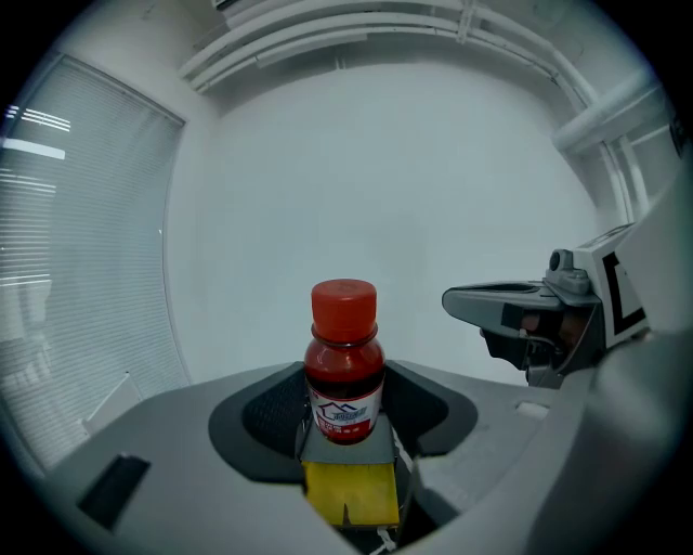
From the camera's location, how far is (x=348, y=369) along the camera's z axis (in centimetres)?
8.3

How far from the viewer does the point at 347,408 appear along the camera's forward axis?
0.088 m

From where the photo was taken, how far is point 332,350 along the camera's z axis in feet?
0.286

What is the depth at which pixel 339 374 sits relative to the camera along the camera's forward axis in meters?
0.083

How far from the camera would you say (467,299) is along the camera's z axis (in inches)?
4.39

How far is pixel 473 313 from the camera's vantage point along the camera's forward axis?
105 mm
